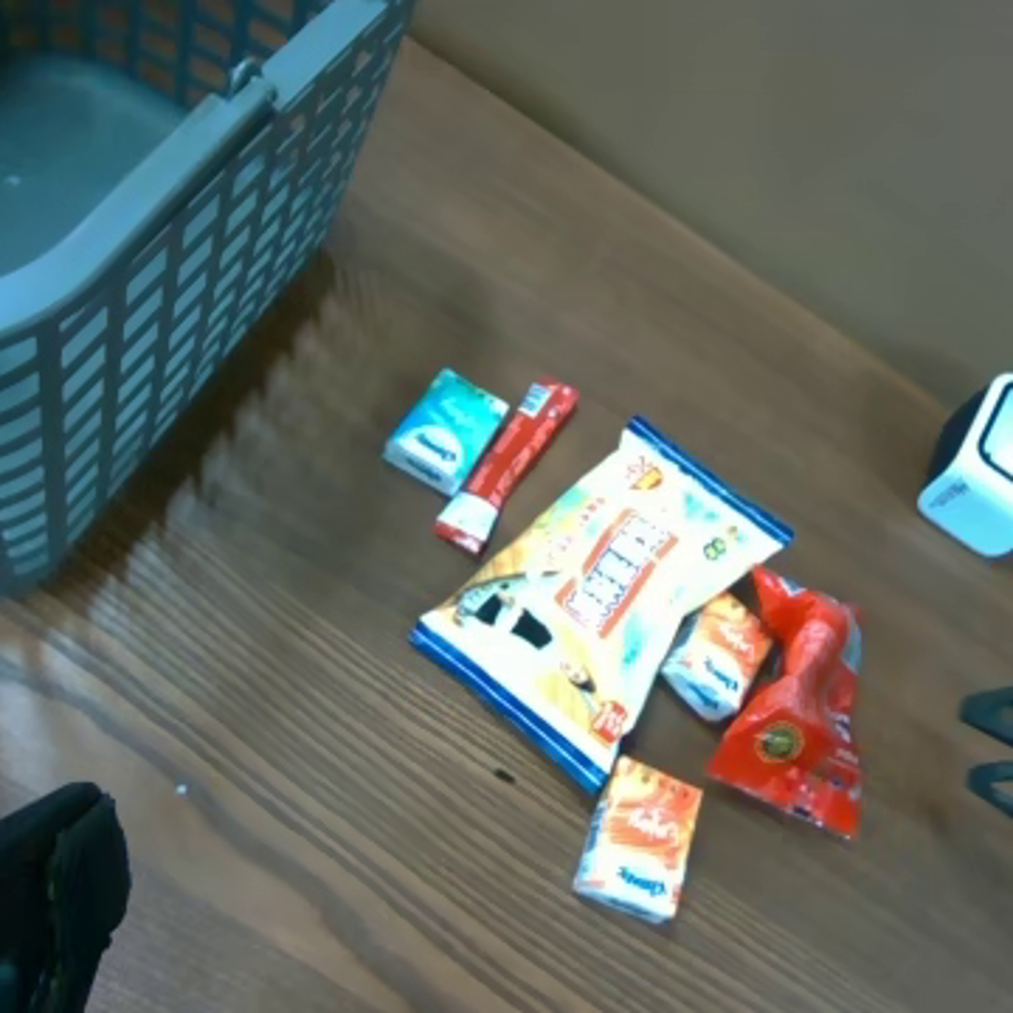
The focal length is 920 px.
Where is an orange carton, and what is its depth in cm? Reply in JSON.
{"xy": [645, 820], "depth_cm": 50.0}
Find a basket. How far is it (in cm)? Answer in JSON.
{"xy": [12, 187], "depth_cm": 54.7}
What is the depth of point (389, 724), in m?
0.50
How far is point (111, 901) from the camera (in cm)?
9.4
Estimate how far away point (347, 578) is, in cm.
53.4
